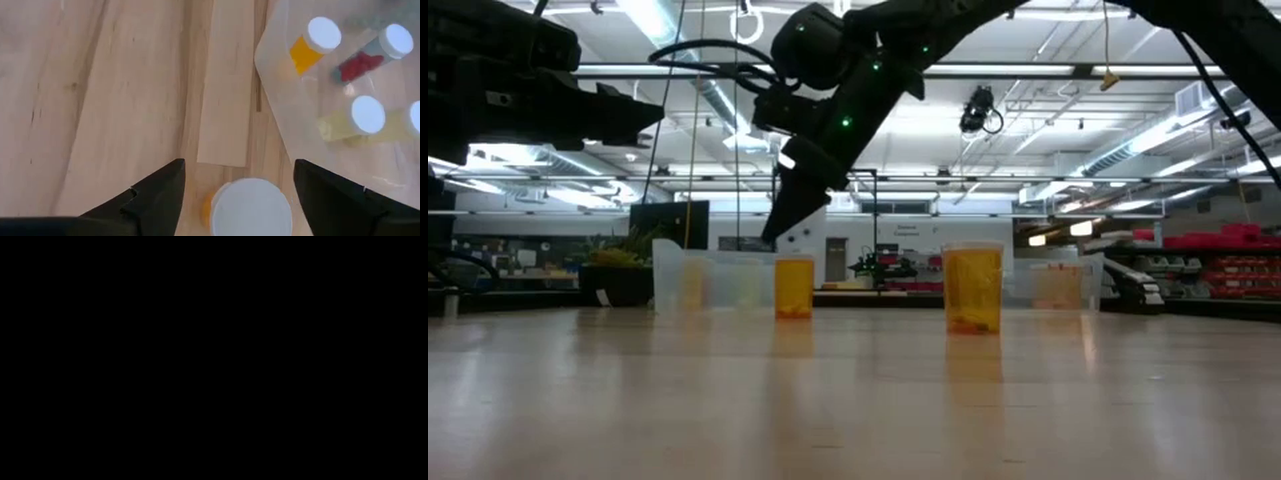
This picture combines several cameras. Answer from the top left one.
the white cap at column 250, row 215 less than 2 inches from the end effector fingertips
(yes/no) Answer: yes
